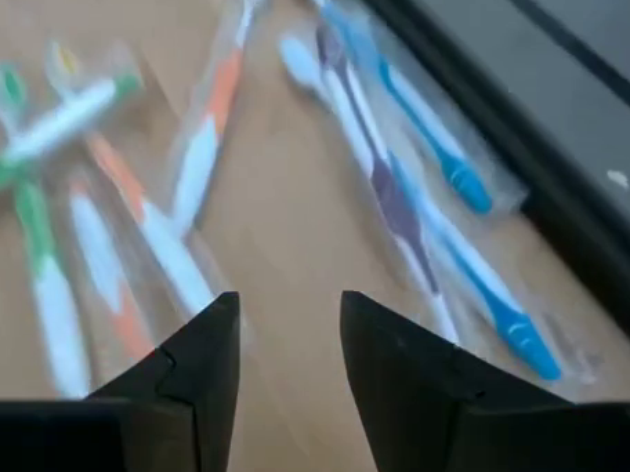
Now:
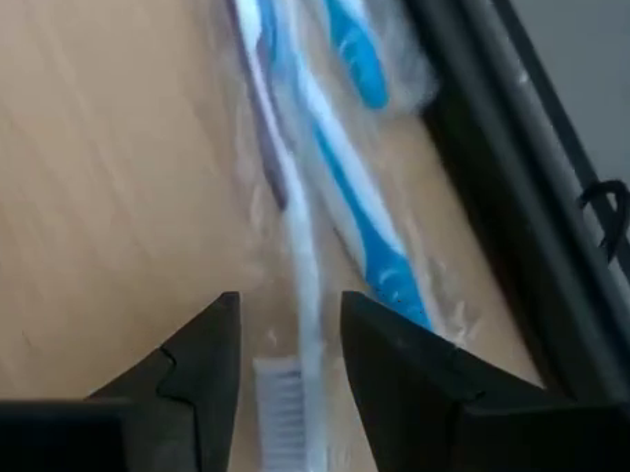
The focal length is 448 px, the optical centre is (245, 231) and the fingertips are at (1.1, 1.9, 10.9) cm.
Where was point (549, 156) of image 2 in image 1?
[628, 227]
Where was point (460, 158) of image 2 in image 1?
[559, 235]
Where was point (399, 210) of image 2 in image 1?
[513, 279]
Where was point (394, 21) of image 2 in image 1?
[485, 155]
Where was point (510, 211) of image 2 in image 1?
[606, 271]
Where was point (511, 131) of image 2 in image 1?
[591, 212]
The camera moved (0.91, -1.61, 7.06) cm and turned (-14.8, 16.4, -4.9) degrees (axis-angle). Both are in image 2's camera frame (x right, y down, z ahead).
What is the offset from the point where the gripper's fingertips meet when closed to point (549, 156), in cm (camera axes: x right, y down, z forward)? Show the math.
Same point in image 1: (628, 227)
Lens distortion: small
Corrected for the turn = (628, 227) rotated by (14.8, -16.4, 4.9) degrees = (455, 142)
Parallax in x = 455 - 549 = -94 px
Pixels from centre = 455 - 245 = 210 px
Depth = (focal length * move right - pixels from centre * move ahead) / parallax = (448 * 0.91 - 210 * 7.06) / (-94) = (407.68 - 1482.6) / (-94) = -1074.92 / (-94) = 11.4 cm
Right of the camera = (x - centre x) * depth / focal length = (549 - 245) * 11.4 / 448 = 7.7 cm
Down from the camera = (y - centre y) * depth / focal length = (156 - 231) * 11.4 / 448 = -1.9 cm
From the fingertips = (right, down, depth) - fingertips = (7.7, -1.9, 11.4) - (1.1, 1.9, 10.9) = (6.6, -3.8, 0.5) cm
Between the fingers? no
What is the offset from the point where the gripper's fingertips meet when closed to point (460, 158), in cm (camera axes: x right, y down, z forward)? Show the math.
Same point in image 1: (559, 235)
Lens distortion: small
Corrected for the turn = (559, 235) rotated by (14.8, -16.4, 4.9) degrees = (404, 143)
Parallax in x = 404 - 460 = -56 px
Pixels from centre = 404 - 245 = 159 px
Depth = (focal length * move right - pixels from centre * move ahead) / parallax = (448 * 0.91 - 159 * 7.06) / (-56) = (407.68 - 1122.54) / (-56) = -714.86 / (-56) = 12.8 cm
Right of the camera = (x - centre x) * depth / focal length = (460 - 245) * 12.8 / 448 = 6.1 cm
Down from the camera = (y - centre y) * depth / focal length = (158 - 231) * 12.8 / 448 = -2.1 cm
From the fingertips = (right, down, depth) - fingertips = (6.1, -2.1, 12.8) - (1.1, 1.9, 10.9) = (5.0, -4.0, 1.9) cm
Between the fingers? no
